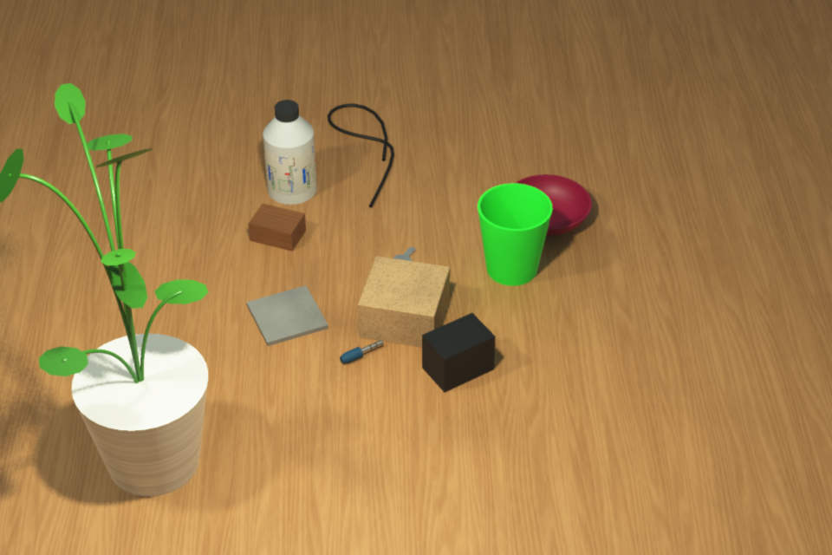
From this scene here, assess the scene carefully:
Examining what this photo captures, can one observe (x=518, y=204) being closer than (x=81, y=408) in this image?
No

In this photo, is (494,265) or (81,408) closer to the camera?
(81,408)

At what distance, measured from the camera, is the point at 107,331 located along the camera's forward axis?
1829 mm

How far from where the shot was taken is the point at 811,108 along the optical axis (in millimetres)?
2154

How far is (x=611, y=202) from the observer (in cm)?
200.3

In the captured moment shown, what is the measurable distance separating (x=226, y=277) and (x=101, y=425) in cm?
38.7

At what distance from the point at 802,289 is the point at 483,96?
1.781ft

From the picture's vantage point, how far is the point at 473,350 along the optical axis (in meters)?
1.738

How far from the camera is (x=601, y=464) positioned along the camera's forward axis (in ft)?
5.493

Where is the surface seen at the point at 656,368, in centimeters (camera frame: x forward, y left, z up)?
(178.0, -27.3, -10.4)

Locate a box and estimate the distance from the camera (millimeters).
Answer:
(403, 300), 1790 millimeters

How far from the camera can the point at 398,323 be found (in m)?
1.791

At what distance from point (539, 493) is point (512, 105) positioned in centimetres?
69.5

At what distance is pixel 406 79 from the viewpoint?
220.9 centimetres

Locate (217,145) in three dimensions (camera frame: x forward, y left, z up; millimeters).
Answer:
(2096, 266, 176)

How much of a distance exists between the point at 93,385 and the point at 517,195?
574 mm

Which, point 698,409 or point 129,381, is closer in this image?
point 129,381

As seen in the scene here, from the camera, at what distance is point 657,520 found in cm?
161.7
